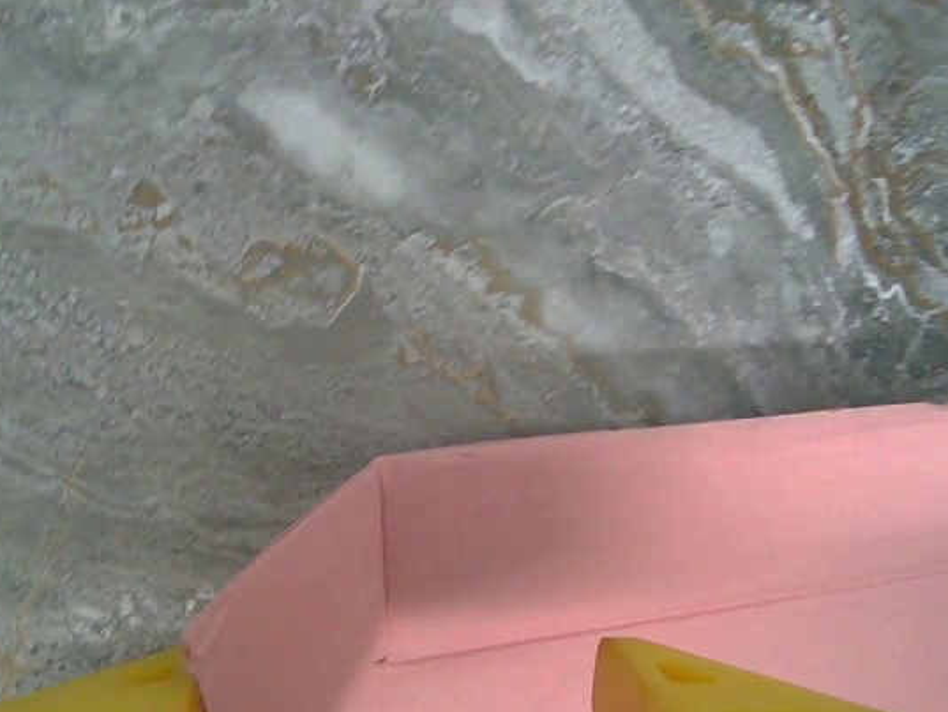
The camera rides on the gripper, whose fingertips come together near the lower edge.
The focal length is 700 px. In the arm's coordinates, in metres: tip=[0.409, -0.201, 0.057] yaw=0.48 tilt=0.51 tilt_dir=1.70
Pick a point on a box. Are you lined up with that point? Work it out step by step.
Box: pixel (422, 622)
Where the gripper would land: (381, 620)
Gap right in the image ≈ 0.008 m
Gap up in the image ≈ -0.002 m
Image right, in the arm's axes = (cos(yaw), sin(yaw)) = (cos(0.48), sin(0.48)) = (0.887, 0.462)
Image up, in the arm's axes = (-sin(yaw), cos(yaw)) = (-0.462, 0.887)
Move = gap right × image right + gap up × image up = 0.008 × (0.887, 0.462) + (-0.002) × (-0.462, 0.887) = (0.008, 0.002) m
Target = tip + move = (0.409, -0.201) + (0.008, 0.002) = (0.417, -0.199) m
Length of the move = √(0.008² + 0.002²) = 0.008 m
Lined up (within 0.02 m)? 0.008 < 0.02, so yes
